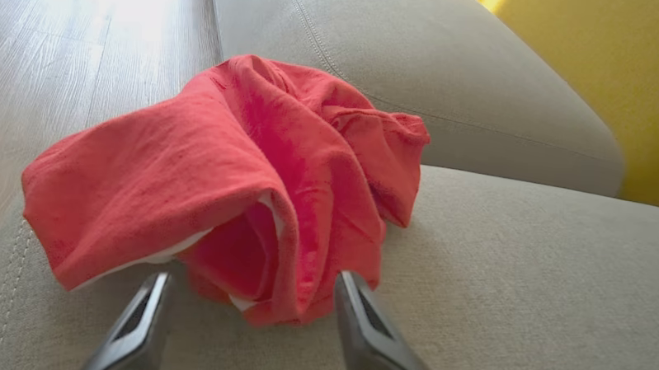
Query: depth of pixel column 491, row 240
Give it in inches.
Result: about 13.3 in
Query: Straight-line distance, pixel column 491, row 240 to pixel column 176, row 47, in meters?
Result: about 1.081 m
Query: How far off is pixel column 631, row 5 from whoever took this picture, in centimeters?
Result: about 83.1 cm
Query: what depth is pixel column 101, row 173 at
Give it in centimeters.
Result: about 16.6 cm
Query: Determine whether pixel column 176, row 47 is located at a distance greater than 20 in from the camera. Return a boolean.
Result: true
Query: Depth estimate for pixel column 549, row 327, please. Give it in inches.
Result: about 11.2 in
